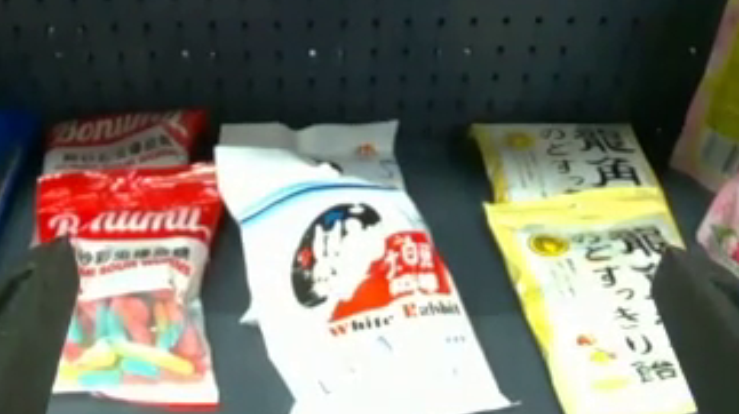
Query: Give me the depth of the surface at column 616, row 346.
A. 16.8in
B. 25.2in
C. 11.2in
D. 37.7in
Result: A.
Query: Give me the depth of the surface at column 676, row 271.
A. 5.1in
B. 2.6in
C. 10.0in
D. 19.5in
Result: A.
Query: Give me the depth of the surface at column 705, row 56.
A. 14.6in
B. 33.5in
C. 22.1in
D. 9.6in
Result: C.
